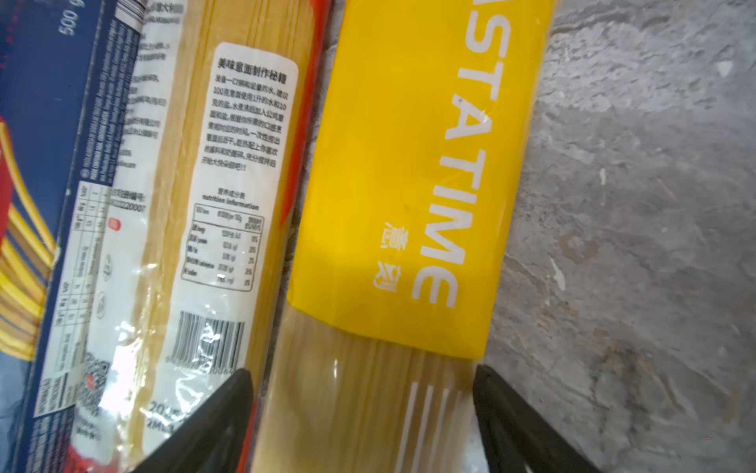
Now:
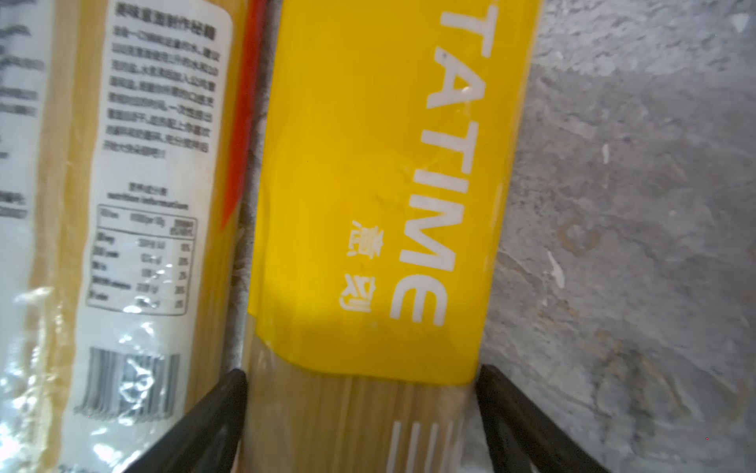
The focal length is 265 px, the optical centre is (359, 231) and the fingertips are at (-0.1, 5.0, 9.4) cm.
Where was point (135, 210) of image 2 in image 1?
[221, 208]
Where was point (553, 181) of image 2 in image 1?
[555, 198]
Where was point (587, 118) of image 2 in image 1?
[586, 146]
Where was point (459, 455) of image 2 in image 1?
[468, 421]
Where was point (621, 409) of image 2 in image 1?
[618, 402]
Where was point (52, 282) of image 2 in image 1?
[157, 260]
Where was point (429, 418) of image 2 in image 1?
[441, 383]
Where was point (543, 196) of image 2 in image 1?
[547, 211]
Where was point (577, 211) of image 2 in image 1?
[576, 224]
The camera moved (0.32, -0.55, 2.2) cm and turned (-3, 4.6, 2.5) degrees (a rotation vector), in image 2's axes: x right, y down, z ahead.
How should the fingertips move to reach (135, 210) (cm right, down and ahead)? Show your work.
Same point in image 1: (221, 208)
Lens distortion: small
Without the rotation = (221, 208) rotated by (3, -4.6, -2.5) degrees = (191, 199)
Parallax in x = 191 − 135 = 56 px
Pixels from centre = 191 − 359 = -168 px
Depth = (focal length × move right − pixels from centre × move ahead) / parallax = (265 × 0.32 − (-168) × 2.2) / 56 = (84.8 − (-369.6)) / 56 = 454.4 / 56 = 8.1 cm
Right of the camera = (x − centre x) × depth / focal length = (135 − 359) × 8.1 / 265 = -6.8 cm
Down from the camera = (y − centre y) × depth / focal length = (210 − 231) × 8.1 / 265 = -0.6 cm
From the fingertips = (right, down, depth) − fingertips = (-6.8, -0.6, 8.1) − (-0.1, 5.0, 9.4) = (-6.7, -5.6, -1.3) cm
If I closed now, would that point be between the fingertips? no
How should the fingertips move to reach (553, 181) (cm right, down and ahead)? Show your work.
Same point in image 1: (555, 198)
Lens distortion: small
Without the rotation = (555, 198) rotated by (3, -4.6, -2.5) degrees = (524, 178)
Parallax in x = 524 − 553 = -29 px
Pixels from centre = 524 − 359 = 165 px
Depth = (focal length × move right − pixels from centre × move ahead) / parallax = (265 × 0.32 − 165 × 2.2) / (-29) = (84.8 − 363) / (-29) = -278.2 / (-29) = 9.6 cm
Right of the camera = (x − centre x) × depth / focal length = (553 − 359) × 9.6 / 265 = 7.0 cm
Down from the camera = (y − centre y) × depth / focal length = (181 − 231) × 9.6 / 265 = -1.8 cm
From the fingertips = (right, down, depth) − fingertips = (7.0, -1.8, 9.6) − (-0.1, 5.0, 9.4) = (7.1, -6.8, 0.2) cm
If I closed now, would that point be between the fingertips? no
